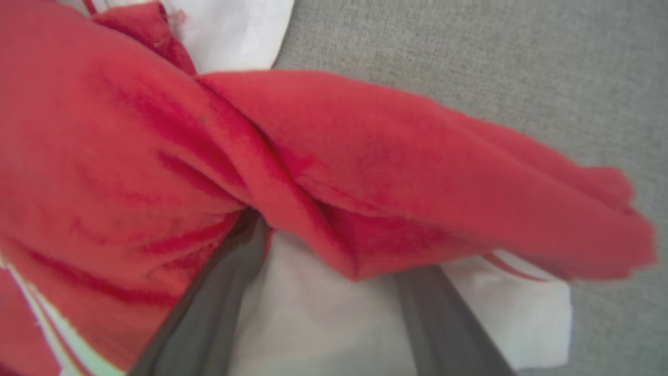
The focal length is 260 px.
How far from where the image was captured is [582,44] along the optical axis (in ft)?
0.288

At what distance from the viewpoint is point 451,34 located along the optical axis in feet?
0.309

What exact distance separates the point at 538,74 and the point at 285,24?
9.9cm

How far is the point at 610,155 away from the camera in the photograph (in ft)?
0.282

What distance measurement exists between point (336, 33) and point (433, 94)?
1.78 inches

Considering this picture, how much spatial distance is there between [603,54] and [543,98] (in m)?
0.028

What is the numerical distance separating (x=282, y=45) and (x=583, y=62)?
0.114 metres

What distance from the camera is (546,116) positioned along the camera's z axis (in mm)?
89

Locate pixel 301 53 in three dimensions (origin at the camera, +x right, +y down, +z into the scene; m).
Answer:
(-0.013, -0.051, 0.103)

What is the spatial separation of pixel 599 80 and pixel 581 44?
0.015 metres

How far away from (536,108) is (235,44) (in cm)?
12.1

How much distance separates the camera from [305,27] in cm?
10.3

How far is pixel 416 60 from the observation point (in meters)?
0.096

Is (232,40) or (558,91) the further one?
(232,40)

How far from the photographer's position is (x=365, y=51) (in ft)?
0.325

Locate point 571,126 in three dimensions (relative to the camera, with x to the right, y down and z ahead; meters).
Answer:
(0.086, -0.019, 0.088)

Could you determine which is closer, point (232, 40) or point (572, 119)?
point (572, 119)

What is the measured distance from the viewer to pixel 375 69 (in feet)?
0.322

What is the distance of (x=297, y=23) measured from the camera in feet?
0.340

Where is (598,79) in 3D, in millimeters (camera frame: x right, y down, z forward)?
(96, -36, 87)
